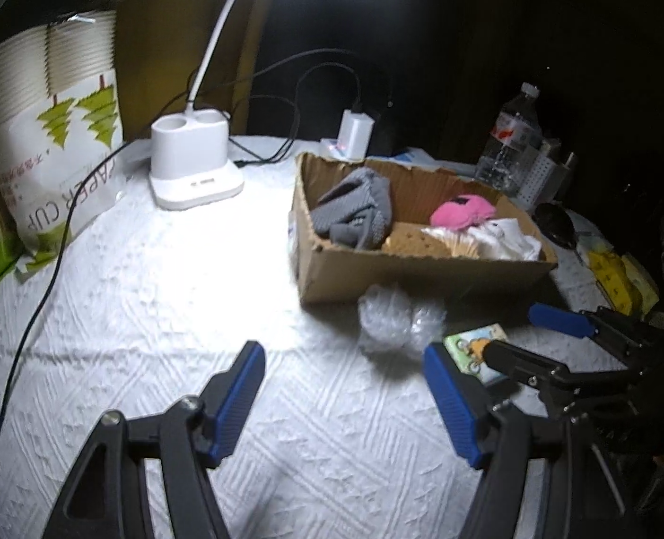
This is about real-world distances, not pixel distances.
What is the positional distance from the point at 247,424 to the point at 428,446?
0.114 meters

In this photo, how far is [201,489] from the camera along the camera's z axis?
45 millimetres

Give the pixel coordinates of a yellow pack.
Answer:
(617, 280)

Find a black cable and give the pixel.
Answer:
(38, 311)

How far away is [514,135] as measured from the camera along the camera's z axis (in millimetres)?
364

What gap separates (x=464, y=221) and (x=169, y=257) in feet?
0.904

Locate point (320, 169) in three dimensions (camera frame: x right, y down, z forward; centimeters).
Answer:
(-1.1, -9.2, 25.6)

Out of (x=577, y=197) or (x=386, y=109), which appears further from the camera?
(x=577, y=197)

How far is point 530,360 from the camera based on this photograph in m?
0.121

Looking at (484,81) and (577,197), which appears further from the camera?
(484,81)

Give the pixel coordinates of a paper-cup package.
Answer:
[55,134]

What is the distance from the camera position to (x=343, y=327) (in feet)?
0.683

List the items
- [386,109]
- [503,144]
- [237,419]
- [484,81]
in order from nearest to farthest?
1. [237,419]
2. [386,109]
3. [503,144]
4. [484,81]

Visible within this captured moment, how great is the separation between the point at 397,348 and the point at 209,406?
0.452ft

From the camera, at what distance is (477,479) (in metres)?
0.139

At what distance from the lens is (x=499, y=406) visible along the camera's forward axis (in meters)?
0.069

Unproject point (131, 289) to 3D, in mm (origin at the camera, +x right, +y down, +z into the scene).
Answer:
(-153, 15, 183)

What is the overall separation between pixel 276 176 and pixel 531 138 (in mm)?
483

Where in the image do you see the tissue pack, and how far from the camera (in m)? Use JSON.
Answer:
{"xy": [474, 341], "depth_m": 0.188}

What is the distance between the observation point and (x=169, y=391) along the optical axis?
144mm

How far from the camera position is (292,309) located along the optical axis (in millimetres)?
210
